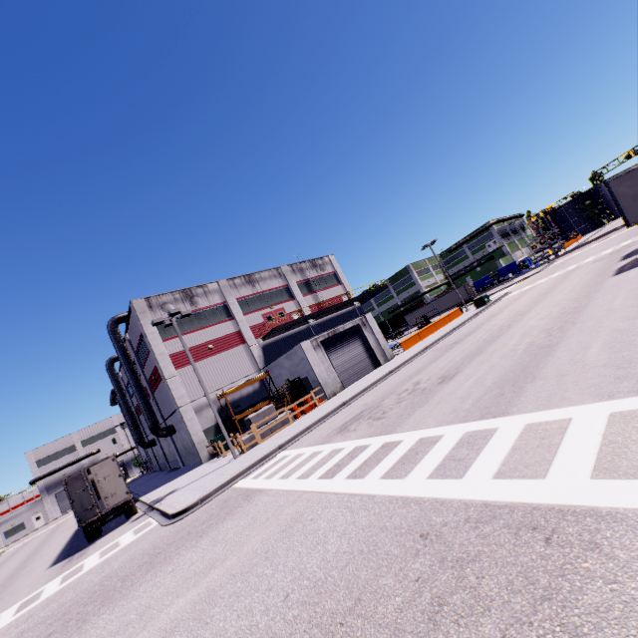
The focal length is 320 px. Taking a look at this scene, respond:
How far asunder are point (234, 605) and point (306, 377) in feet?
67.9

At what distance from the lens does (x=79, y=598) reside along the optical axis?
1000 centimetres

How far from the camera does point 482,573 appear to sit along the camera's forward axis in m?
3.66

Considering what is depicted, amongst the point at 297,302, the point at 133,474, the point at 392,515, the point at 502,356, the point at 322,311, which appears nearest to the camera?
the point at 392,515

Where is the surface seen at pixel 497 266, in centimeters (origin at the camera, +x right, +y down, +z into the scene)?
(4207, -1230, 7500)

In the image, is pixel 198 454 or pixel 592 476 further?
pixel 198 454

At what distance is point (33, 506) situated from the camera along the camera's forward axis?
65062 mm

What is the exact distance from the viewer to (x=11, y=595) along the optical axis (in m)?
15.5

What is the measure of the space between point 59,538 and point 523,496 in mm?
39547

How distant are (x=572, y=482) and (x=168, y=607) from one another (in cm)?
786

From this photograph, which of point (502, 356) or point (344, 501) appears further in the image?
point (502, 356)

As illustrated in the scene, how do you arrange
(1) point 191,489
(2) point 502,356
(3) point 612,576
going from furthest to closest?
(1) point 191,489 → (2) point 502,356 → (3) point 612,576

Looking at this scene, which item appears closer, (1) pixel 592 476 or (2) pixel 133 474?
(1) pixel 592 476

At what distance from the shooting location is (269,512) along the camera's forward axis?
884 centimetres

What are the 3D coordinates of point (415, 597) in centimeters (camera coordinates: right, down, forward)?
(115, 333, 381)

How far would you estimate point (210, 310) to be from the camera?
31.1m

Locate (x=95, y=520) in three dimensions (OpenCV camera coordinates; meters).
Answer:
(-12.78, 11.53, 18.22)

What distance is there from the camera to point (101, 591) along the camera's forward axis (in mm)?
9602

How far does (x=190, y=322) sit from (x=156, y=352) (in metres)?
4.19

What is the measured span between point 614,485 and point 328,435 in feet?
37.4

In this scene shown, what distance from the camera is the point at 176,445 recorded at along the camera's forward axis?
31.6m

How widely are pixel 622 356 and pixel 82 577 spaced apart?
18.9 metres

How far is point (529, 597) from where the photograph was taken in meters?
3.15
